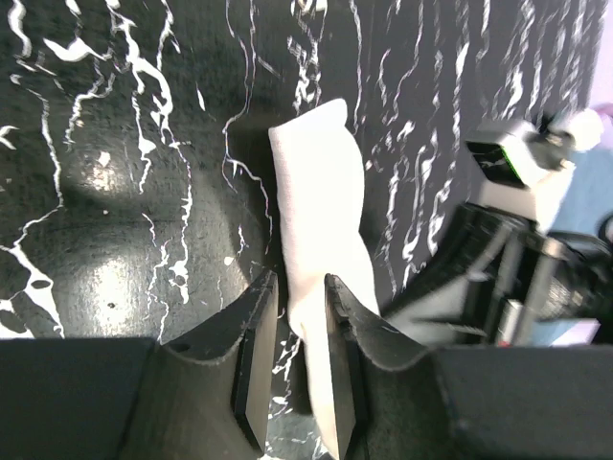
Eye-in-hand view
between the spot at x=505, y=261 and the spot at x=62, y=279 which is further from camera The spot at x=505, y=261
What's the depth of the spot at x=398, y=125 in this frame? 311 millimeters
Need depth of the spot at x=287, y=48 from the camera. 231 millimeters
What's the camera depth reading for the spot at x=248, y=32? 213 millimeters
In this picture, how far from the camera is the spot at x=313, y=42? 242 millimeters
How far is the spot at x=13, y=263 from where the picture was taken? 165 millimeters
